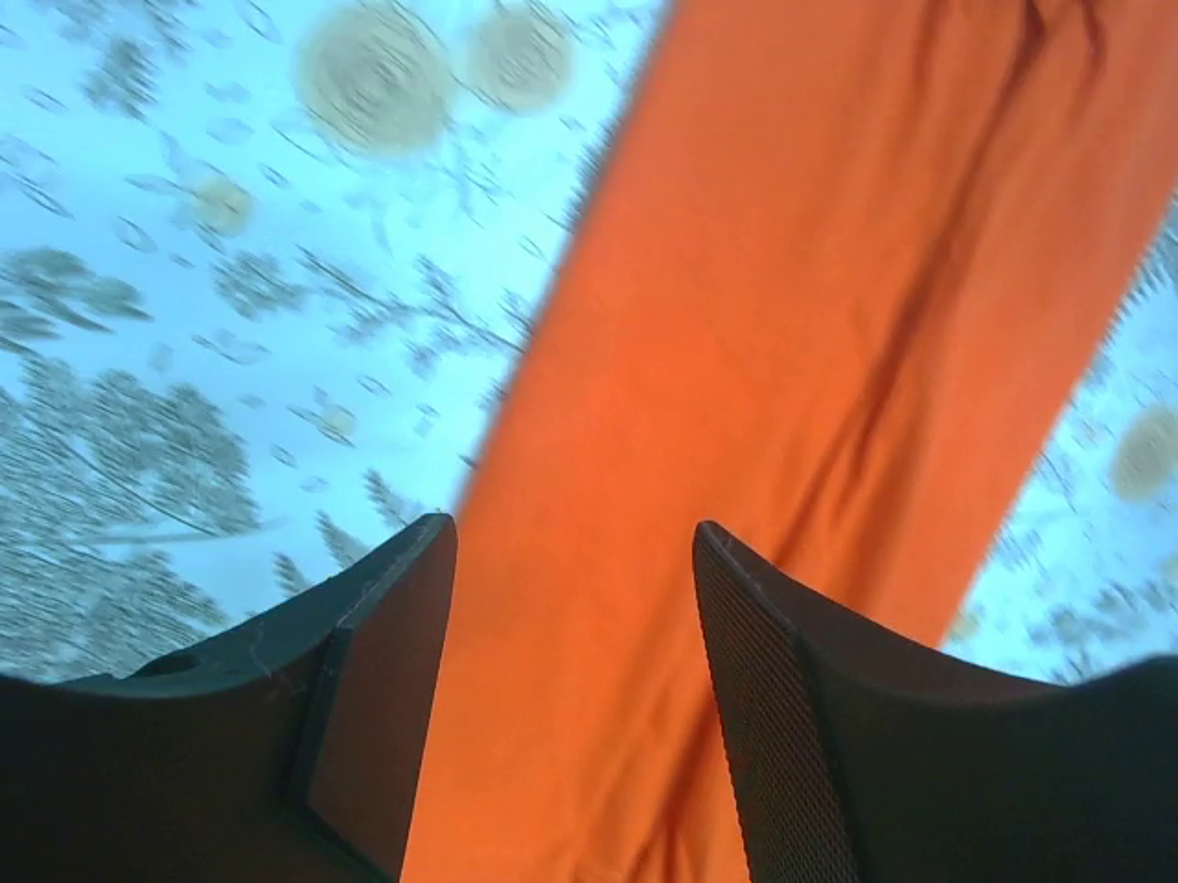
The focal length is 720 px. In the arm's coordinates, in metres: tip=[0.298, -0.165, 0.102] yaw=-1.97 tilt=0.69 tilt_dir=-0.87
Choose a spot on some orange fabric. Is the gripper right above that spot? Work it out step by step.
Orange fabric: pixel (873, 216)
Where the gripper would land: (474, 436)
Offset right in the picture ≈ 0.139 m
Offset up in the picture ≈ 0.069 m
Picture right, in the arm's axes = (cos(yaw), sin(yaw)) = (cos(-1.97), sin(-1.97)) = (-0.389, -0.921)
Picture up, in the arm's axes = (-sin(yaw), cos(yaw)) = (0.921, -0.389)
Move = offset right × picture right + offset up × picture up = 0.139 × (-0.389, -0.921) + 0.069 × (0.921, -0.389) = (0.009, -0.155) m
Goal = tip + move = (0.298, -0.165) + (0.009, -0.155) = (0.307, -0.320) m
Distance to move = √(0.009² + (-0.155)²) = 0.155 m
Lined up (within 0.02 m)? 0.155 ≥ 0.02, so no
